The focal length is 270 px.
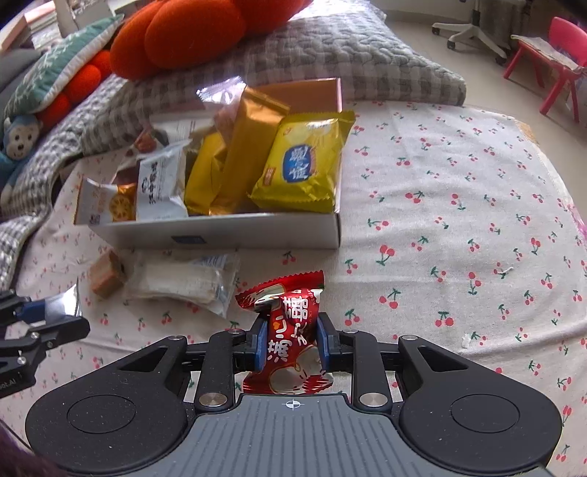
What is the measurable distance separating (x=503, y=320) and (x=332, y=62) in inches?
13.07

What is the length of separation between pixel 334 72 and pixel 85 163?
439 mm

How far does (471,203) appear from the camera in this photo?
208 mm

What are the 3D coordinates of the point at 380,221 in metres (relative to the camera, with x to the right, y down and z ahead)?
(0.071, -0.027, 0.215)

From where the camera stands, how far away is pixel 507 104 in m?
0.741

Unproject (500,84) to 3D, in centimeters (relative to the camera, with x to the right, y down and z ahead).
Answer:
(96.7, -79.6, 81.5)

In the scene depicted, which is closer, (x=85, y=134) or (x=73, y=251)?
(x=73, y=251)

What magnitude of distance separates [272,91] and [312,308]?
26.5cm

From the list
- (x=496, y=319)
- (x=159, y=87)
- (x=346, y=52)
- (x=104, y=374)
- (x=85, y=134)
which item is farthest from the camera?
(x=85, y=134)

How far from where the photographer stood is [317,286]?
0.136 meters

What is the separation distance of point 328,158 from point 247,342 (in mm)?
128

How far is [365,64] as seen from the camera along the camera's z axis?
0.275m

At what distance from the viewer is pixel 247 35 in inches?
11.32

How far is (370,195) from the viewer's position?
0.230 m

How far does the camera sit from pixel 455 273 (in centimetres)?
18.1

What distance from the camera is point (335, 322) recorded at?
184 mm

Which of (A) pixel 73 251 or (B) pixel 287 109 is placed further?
(A) pixel 73 251

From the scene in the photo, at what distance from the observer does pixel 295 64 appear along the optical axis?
28.7cm

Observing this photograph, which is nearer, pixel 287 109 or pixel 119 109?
pixel 287 109

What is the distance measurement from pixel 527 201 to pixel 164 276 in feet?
1.138

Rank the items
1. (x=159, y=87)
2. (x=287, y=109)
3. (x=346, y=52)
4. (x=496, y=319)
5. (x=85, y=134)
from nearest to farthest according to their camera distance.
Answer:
(x=496, y=319)
(x=287, y=109)
(x=346, y=52)
(x=159, y=87)
(x=85, y=134)

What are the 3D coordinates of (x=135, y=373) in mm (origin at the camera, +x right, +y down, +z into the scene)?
(-44, 33, 61)

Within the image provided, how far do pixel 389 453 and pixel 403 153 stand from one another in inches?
10.48
